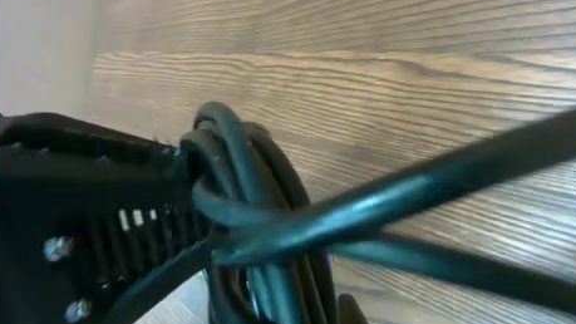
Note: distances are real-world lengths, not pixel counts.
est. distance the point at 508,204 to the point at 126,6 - 68 centimeters.
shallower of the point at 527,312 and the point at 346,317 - The point at 346,317.
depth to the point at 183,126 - 51 centimeters.
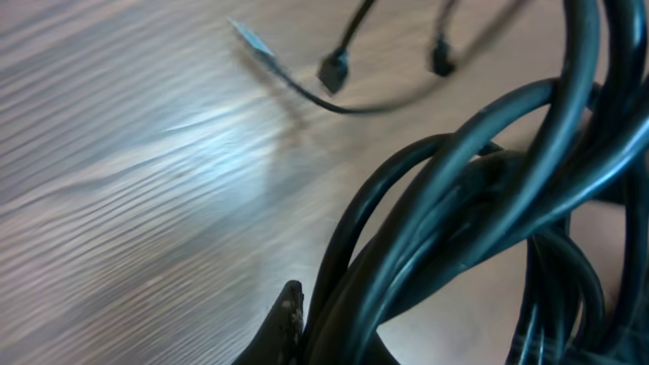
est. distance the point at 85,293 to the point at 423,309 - 25 centimeters.
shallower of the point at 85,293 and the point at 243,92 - The point at 85,293.
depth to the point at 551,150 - 7 centimeters.
